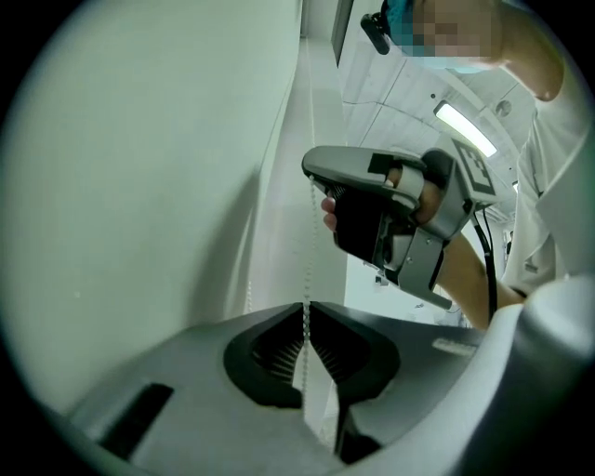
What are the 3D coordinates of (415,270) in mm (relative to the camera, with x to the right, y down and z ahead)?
(94, 27, 93)

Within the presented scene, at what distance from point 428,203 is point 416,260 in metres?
0.047

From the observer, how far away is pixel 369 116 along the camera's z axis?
1.170 m

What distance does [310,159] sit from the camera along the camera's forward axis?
118 millimetres

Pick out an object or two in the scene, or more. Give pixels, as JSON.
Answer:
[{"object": "white bead chain", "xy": [307, 287]}]

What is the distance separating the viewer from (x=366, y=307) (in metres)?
1.563

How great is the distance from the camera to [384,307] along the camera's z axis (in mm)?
1558

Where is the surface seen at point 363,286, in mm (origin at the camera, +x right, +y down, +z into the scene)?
(794, 624, 1618)

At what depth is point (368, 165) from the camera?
93 millimetres

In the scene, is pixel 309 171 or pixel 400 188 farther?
pixel 309 171

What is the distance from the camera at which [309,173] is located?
12.8 cm

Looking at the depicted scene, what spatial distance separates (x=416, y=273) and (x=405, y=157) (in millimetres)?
93

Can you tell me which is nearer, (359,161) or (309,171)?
(359,161)

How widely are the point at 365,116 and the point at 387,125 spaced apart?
11.78 inches

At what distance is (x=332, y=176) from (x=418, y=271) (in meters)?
0.108

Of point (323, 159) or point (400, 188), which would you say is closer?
point (400, 188)

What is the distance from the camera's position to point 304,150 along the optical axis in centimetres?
23.4

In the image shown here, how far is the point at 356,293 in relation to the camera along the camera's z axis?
1.600 meters
